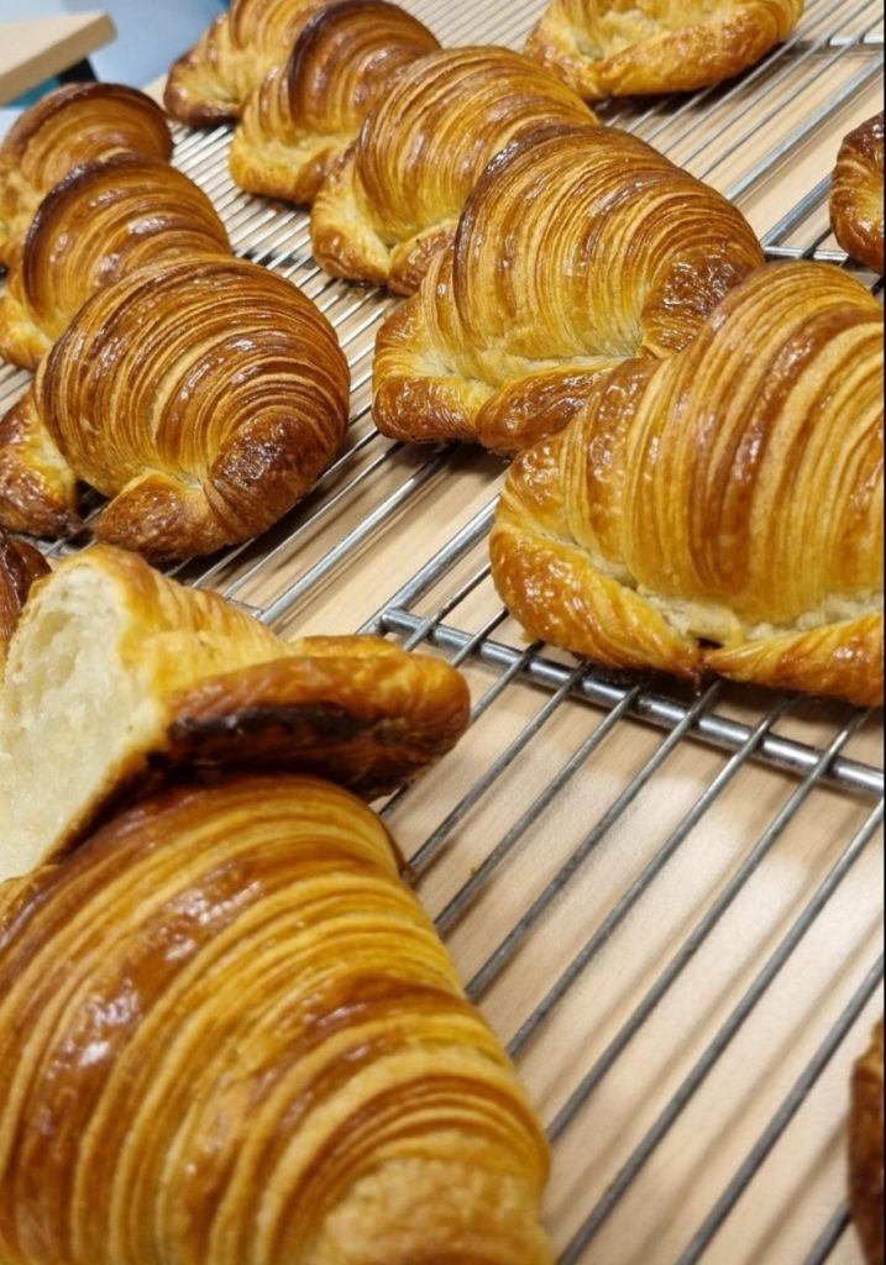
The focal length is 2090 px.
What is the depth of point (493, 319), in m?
0.663
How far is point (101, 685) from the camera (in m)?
0.519
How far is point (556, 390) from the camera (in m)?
0.639
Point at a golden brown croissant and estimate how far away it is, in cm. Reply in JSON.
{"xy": [557, 290], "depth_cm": 64.5}
